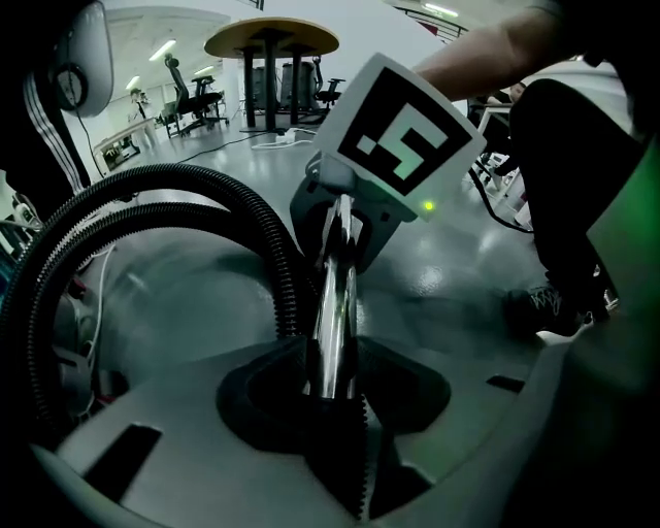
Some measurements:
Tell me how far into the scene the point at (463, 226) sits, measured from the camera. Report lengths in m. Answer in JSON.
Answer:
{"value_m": 0.386}
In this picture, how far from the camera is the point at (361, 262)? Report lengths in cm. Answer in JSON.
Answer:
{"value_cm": 19.3}
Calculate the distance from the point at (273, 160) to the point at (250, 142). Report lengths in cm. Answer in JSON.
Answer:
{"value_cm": 39.8}
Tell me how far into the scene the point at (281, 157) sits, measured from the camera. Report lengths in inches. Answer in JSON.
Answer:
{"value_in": 20.8}
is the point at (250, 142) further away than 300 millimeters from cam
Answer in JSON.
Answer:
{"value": true}
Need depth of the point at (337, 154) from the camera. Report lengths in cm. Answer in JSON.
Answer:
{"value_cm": 9.0}
